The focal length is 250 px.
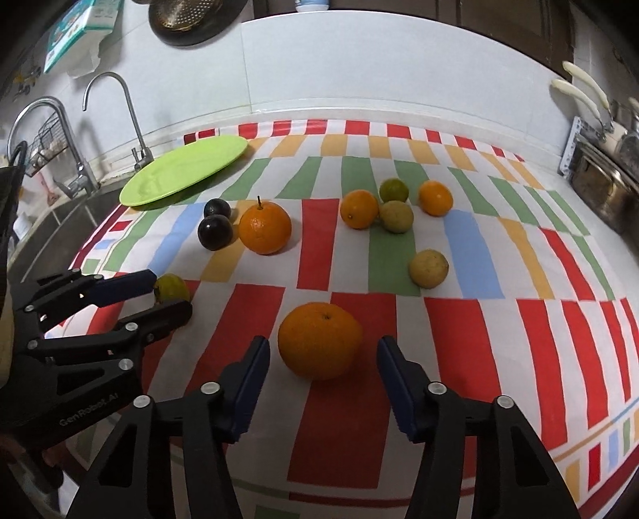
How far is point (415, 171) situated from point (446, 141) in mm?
175

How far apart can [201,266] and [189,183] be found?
13.5 centimetres

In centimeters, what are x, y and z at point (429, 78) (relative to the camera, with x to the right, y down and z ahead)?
(19.3, -35.7, 30.8)

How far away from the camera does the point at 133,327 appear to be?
9.5cm

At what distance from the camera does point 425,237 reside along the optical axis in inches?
7.58

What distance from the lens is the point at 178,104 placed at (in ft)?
1.206

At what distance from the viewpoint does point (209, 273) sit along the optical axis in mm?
177

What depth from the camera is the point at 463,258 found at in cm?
17.6

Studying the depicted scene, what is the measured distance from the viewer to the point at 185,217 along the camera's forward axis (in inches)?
9.13

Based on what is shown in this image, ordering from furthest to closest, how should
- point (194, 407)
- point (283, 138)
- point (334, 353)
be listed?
point (283, 138) > point (334, 353) > point (194, 407)

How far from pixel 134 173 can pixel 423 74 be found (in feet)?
2.131

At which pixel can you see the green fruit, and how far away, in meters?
(173, 288), 0.142 meters

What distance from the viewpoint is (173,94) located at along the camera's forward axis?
13.64 inches

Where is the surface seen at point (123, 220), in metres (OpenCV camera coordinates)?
(-0.276, -0.075, 0.252)

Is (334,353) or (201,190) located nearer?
(334,353)

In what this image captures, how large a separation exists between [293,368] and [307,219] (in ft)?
0.454

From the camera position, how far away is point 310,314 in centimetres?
11.5
